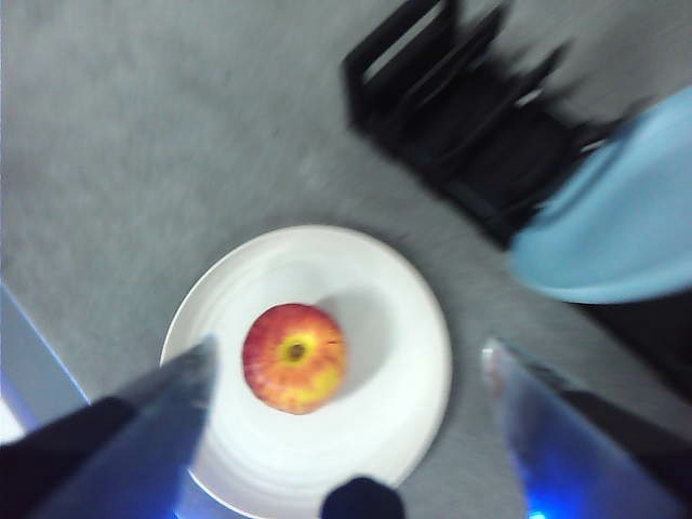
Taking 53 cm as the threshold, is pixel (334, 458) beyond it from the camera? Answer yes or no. No.
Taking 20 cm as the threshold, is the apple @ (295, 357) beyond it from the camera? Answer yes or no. Yes.
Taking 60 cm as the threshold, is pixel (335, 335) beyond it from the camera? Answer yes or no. No.
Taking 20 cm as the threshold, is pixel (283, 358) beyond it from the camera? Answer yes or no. Yes.
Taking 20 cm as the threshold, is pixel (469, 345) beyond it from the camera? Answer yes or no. Yes.
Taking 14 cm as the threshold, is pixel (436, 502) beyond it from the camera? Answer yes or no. Yes.
